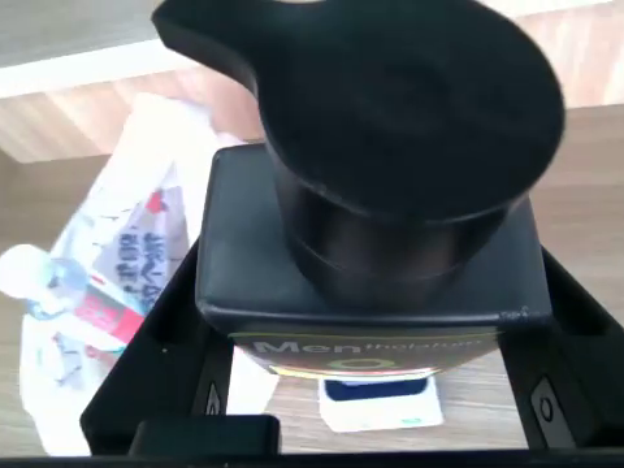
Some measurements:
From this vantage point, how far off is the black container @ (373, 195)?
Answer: 4.6 cm
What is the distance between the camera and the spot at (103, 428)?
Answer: 6.7 cm
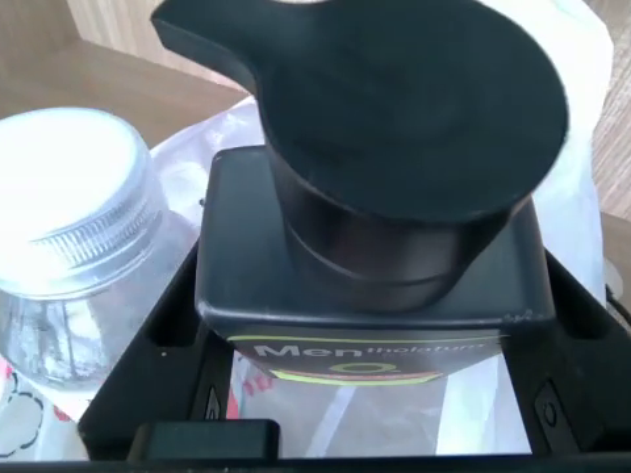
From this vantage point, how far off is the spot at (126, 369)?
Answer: 7.6 cm
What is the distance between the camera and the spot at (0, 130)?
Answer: 8.9 cm
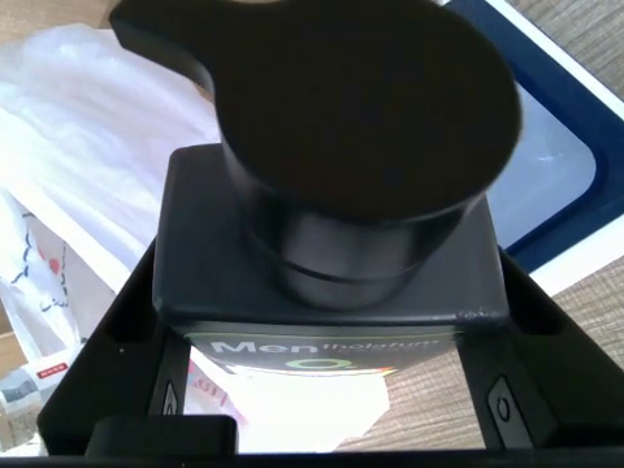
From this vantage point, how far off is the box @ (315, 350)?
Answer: 9.2 cm
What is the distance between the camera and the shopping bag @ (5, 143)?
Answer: 19.6 cm
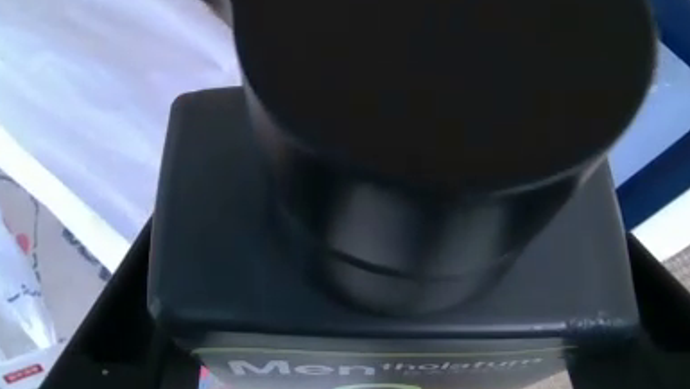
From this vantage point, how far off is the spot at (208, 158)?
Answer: 7.9 cm
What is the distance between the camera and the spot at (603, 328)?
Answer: 7.4 cm
